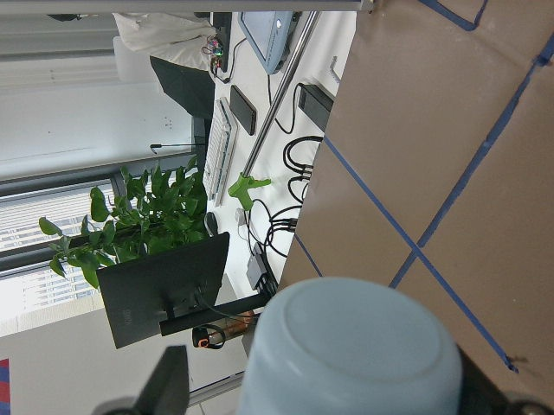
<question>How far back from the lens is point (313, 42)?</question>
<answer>737 millimetres from the camera.</answer>
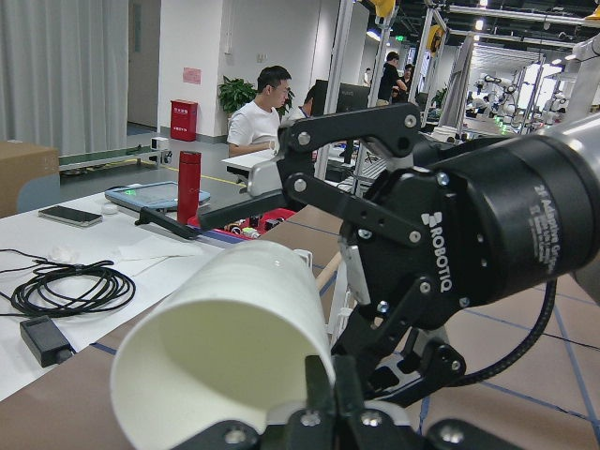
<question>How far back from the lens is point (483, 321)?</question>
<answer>881 millimetres from the camera.</answer>
